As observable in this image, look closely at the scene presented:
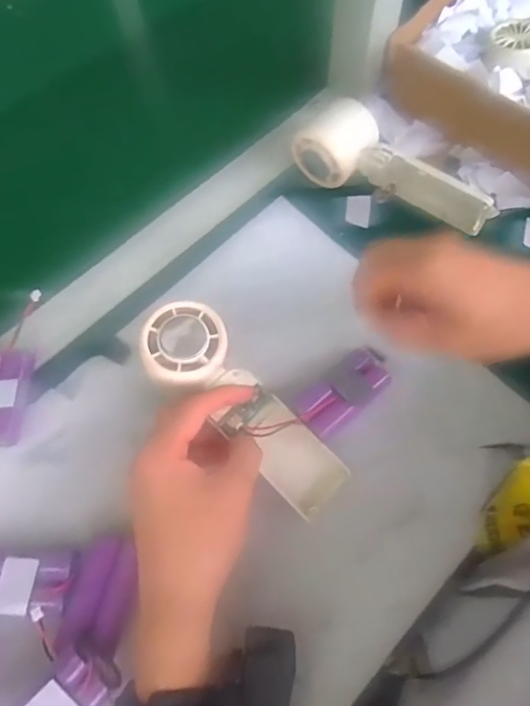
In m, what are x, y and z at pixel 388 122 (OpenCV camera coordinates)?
(0.113, -0.210, 0.453)

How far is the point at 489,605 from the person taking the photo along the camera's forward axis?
353 mm

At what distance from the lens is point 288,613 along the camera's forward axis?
331mm

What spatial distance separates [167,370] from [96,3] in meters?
0.65

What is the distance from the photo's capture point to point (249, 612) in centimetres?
32.9

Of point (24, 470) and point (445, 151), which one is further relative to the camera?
point (445, 151)

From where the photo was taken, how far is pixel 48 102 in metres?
0.75

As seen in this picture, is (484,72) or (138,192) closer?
(484,72)

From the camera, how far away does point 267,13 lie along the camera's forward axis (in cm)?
74.2

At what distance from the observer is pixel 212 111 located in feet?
2.77

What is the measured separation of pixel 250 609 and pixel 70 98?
0.74 metres

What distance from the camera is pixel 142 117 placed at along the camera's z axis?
2.718ft

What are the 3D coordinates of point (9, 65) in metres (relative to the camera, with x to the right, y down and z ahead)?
(-0.344, -0.388, 0.694)

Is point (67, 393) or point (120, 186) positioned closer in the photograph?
point (67, 393)

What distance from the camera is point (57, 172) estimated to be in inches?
31.07

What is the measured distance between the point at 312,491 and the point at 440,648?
0.14 metres

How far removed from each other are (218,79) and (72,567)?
2.439ft

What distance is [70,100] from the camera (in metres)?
0.77

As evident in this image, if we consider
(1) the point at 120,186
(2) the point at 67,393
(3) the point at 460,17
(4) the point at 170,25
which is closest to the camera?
(2) the point at 67,393

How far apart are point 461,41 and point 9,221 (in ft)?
2.08

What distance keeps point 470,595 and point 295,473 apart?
153mm

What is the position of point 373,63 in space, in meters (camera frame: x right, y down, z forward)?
(0.093, -0.249, 0.423)

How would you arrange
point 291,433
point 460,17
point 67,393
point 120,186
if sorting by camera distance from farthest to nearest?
point 120,186, point 460,17, point 67,393, point 291,433
